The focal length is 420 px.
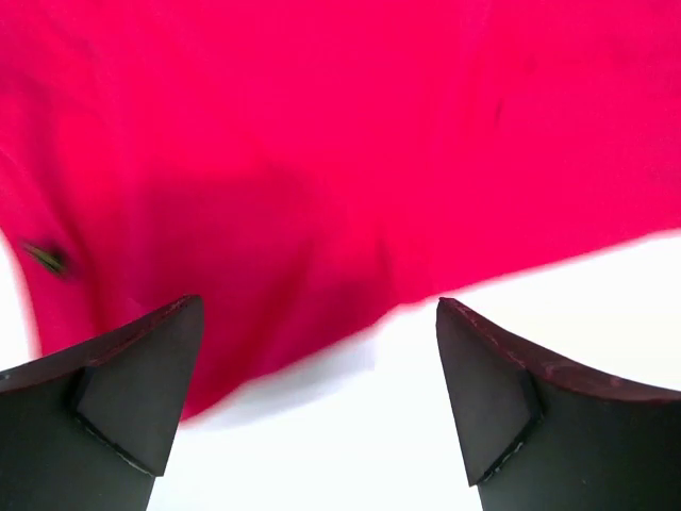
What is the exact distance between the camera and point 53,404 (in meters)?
0.072

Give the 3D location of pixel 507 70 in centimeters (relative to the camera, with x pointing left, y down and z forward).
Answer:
(-8.9, -9.7, 21.2)

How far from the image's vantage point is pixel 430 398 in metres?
0.264

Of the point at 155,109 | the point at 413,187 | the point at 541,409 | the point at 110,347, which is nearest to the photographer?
the point at 541,409

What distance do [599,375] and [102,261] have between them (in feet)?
0.644

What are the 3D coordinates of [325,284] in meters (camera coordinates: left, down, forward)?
(0.004, 0.013, 0.224)

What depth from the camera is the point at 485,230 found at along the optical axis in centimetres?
23.8

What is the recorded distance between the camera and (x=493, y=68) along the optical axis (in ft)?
0.688

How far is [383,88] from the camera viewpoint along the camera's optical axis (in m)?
0.202

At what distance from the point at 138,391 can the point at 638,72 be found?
291 mm

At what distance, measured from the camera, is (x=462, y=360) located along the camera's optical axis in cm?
11.8

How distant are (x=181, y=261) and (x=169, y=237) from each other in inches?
0.50

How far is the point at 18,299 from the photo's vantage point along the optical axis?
190mm

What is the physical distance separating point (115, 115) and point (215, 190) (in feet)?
0.170

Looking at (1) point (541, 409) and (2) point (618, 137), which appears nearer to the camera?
(1) point (541, 409)

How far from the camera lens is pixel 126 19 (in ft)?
0.559

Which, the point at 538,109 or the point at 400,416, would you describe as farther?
the point at 400,416

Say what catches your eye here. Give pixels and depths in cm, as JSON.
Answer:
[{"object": "red t-shirt", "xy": [319, 160], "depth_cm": 20.5}]
